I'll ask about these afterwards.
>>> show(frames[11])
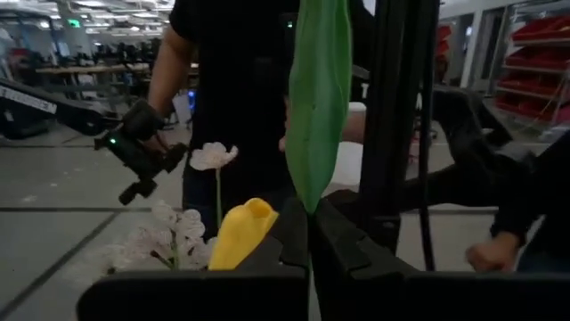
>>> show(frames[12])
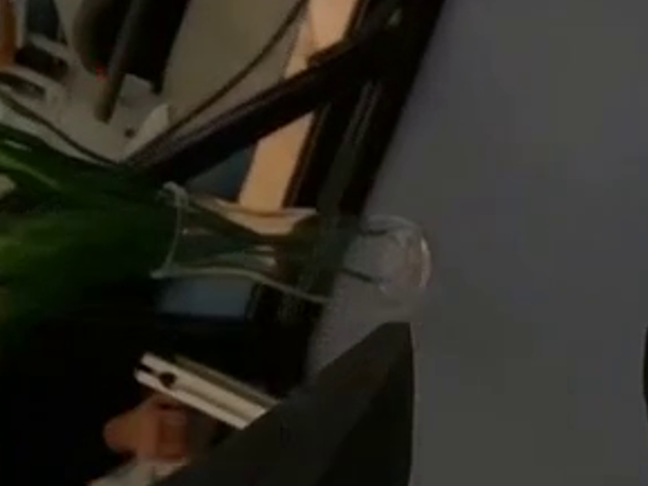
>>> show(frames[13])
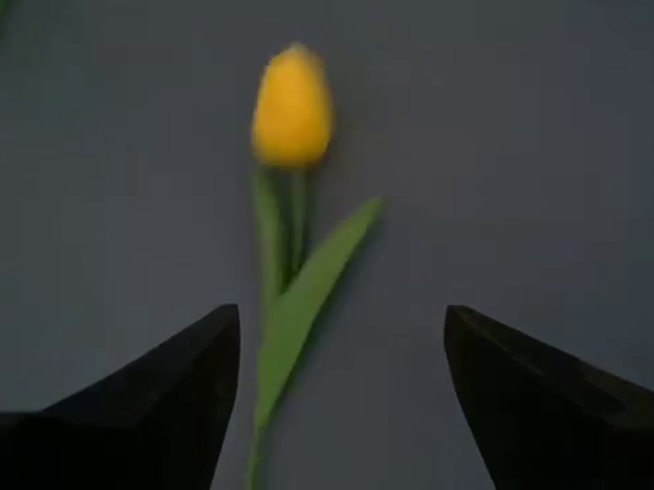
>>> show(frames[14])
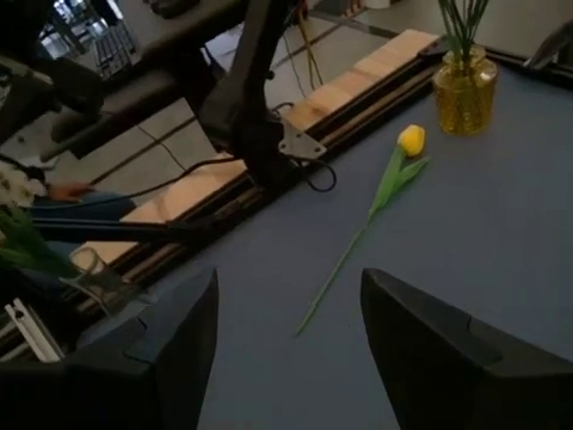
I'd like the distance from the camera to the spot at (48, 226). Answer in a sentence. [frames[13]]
It's 1 ft away.

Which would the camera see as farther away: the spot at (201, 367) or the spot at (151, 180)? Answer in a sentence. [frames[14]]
The spot at (151, 180) is the more distant one.

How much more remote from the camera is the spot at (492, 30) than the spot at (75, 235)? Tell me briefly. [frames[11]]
Roughly 8 ft.

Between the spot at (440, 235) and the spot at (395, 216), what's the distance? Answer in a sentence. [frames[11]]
The distance is about 7 ft.

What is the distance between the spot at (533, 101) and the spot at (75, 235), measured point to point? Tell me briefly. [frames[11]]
17 ft

